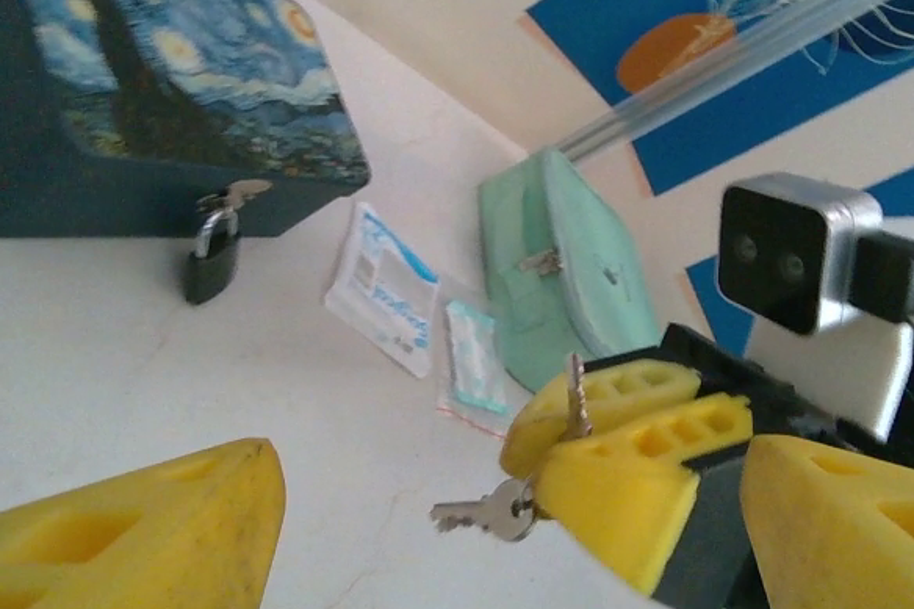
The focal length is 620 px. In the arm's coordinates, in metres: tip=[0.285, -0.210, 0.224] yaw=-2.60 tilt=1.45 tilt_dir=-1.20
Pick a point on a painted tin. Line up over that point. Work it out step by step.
Painted tin: pixel (157, 54)
Going straight down, the gripper lands: below the picture
Gap right in the picture: about -0.076 m
Gap up in the picture: about 0.201 m
Picture right, in the arm's axes = (cos(yaw), sin(yaw)) = (cos(-2.60), sin(-2.60)) = (-0.857, -0.516)
Picture up, in the arm's axes = (-sin(yaw), cos(yaw)) = (0.516, -0.857)
Move = gap right * picture right + gap up * picture up = -0.076 * (-0.857, -0.516) + 0.201 * (0.516, -0.857) = (0.169, -0.133) m
Target = tip + move = (0.285, -0.210) + (0.169, -0.133) = (0.454, -0.343) m
Distance to move = sqrt(0.169^2 + (-0.133)^2) = 0.215 m
Lined up before moving (within 0.02 m)? 0.215 >= 0.02, so no
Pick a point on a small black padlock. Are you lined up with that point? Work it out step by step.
Small black padlock: pixel (212, 257)
Going straight down, the gripper lands: below the picture
Gap right in the picture: about 0.003 m
Gap up in the picture: about 0.178 m
Picture right, in the arm's axes = (cos(yaw), sin(yaw)) = (cos(-2.60), sin(-2.60)) = (-0.857, -0.516)
Picture up, in the arm's axes = (-sin(yaw), cos(yaw)) = (0.516, -0.857)
Move = gap right * picture right + gap up * picture up = 0.003 * (-0.857, -0.516) + 0.178 * (0.516, -0.857) = (0.089, -0.154) m
Target = tip + move = (0.285, -0.210) + (0.089, -0.154) = (0.374, -0.364) m
Distance to move = sqrt(0.089^2 + (-0.154)^2) = 0.178 m
Lined up (within 0.02 m)? 0.178 >= 0.02, so no
